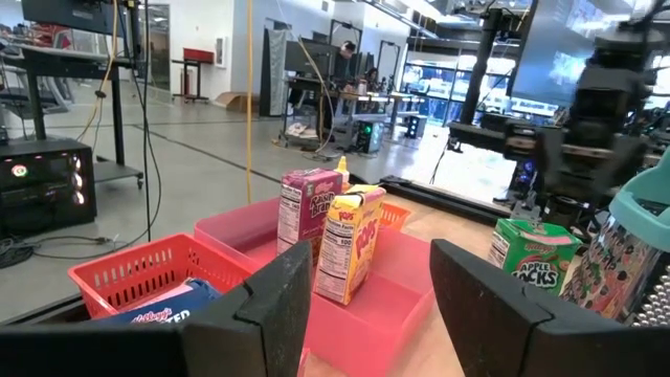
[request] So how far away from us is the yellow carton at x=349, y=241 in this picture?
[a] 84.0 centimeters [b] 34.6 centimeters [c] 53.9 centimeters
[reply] b
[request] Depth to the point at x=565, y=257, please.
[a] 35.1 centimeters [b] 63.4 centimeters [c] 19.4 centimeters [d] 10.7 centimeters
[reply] a
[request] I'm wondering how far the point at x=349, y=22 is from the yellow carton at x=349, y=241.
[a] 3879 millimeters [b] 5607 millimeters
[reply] b
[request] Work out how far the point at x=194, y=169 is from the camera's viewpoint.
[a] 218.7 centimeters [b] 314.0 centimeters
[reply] b
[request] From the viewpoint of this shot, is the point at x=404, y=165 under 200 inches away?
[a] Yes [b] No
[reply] a
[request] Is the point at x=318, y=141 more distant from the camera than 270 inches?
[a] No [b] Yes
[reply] a
